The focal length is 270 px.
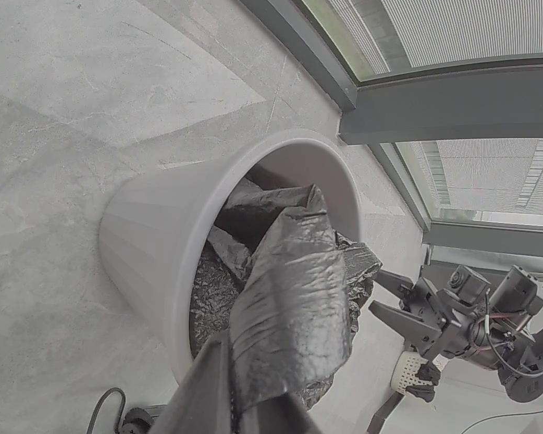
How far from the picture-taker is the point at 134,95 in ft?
0.981

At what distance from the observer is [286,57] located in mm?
527

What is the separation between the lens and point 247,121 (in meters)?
0.461

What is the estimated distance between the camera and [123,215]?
0.746 ft

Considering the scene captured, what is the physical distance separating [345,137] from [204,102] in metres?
0.459

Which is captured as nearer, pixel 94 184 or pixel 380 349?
pixel 94 184

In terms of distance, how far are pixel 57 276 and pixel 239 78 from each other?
415 millimetres

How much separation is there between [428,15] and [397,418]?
2308mm

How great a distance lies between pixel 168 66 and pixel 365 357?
1385 mm

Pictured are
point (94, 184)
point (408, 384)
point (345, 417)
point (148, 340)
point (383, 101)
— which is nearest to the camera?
point (94, 184)

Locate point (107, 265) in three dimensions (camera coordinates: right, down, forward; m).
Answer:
(-0.186, 0.059, 0.273)

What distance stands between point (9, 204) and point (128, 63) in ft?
0.745

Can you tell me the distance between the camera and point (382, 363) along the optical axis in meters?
1.497

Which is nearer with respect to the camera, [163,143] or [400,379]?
[163,143]

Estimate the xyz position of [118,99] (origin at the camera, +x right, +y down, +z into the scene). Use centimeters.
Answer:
(-18.9, -14.7, 28.4)

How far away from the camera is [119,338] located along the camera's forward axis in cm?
31.9

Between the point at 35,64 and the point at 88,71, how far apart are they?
0.065 m

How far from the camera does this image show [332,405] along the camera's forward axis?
1020 millimetres

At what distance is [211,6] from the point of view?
0.368 metres

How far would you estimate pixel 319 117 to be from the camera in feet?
2.108

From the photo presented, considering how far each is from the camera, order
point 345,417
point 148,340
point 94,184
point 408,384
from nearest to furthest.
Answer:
1. point 94,184
2. point 148,340
3. point 345,417
4. point 408,384

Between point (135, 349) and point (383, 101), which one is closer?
point (135, 349)

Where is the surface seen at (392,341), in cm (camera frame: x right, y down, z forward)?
(77.0, 78.0, 158.0)
